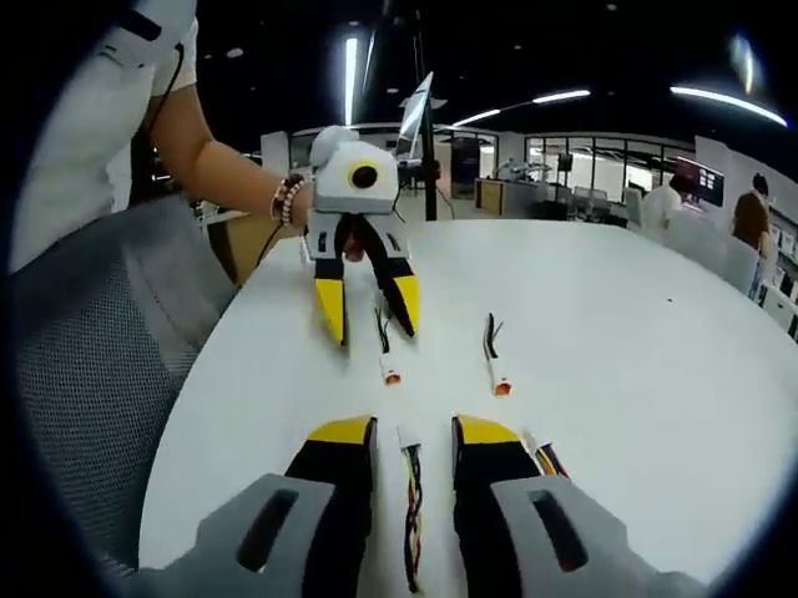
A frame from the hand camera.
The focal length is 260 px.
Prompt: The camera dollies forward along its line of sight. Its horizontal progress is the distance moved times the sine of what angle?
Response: about 62°

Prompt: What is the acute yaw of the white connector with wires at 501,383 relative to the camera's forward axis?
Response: about 16°

